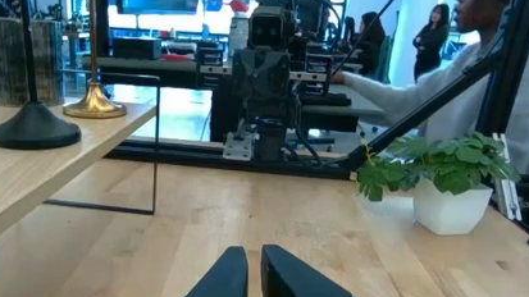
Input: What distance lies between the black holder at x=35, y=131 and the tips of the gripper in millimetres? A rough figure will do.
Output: Roughly 255 mm.
